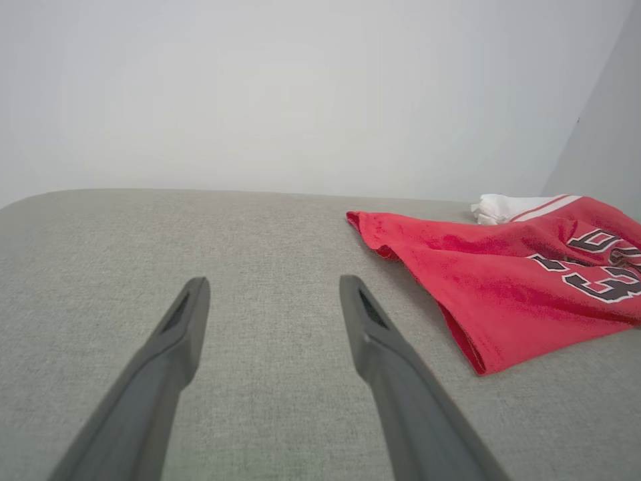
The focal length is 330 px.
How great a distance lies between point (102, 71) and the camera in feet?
1.55

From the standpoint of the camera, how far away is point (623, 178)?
833mm

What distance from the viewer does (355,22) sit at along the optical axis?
20.17 inches

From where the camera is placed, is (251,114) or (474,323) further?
(251,114)

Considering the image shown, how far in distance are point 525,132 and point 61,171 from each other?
2.935ft

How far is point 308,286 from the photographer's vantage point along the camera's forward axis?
11.29 inches

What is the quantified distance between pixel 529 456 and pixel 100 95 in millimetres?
671

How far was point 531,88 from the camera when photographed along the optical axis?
641mm

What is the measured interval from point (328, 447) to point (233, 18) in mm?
551

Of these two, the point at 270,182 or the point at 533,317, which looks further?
the point at 270,182

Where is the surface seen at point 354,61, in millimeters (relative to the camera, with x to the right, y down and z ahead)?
(56, -297, 547)

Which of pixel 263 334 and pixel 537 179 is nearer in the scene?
pixel 263 334

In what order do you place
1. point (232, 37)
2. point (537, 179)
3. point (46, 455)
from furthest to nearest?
point (537, 179) → point (232, 37) → point (46, 455)

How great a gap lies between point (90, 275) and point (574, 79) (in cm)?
85.1

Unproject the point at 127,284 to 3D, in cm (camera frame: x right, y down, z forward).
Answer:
(-16.4, 3.8, 26.1)

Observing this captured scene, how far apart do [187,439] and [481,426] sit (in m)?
0.18

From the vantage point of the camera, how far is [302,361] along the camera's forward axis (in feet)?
0.74

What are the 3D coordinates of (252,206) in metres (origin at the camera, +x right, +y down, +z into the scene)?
(-0.087, -0.042, 0.409)

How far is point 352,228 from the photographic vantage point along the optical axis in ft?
1.25

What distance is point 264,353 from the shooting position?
226 mm

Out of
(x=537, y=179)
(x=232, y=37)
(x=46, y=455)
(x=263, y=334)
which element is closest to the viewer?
(x=46, y=455)

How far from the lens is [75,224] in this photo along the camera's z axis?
334 millimetres

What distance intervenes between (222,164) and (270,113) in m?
0.13
